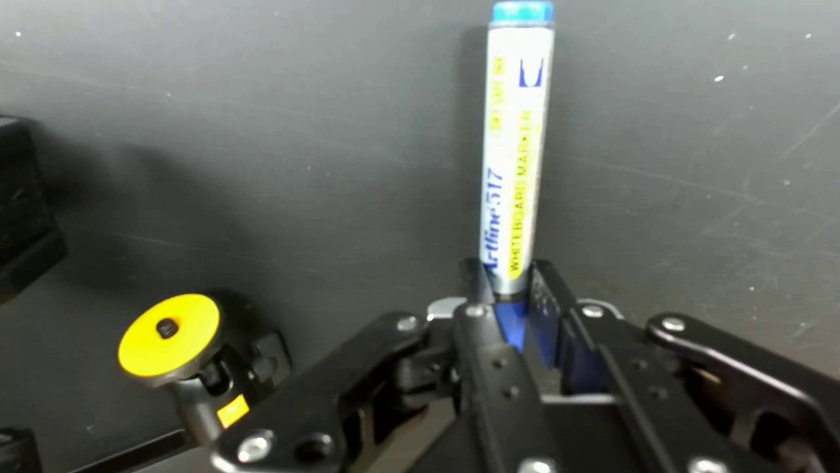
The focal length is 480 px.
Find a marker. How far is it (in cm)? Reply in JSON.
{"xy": [520, 35], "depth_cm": 13.5}
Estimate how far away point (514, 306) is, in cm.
16.9
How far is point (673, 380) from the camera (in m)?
0.094
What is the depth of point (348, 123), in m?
0.173
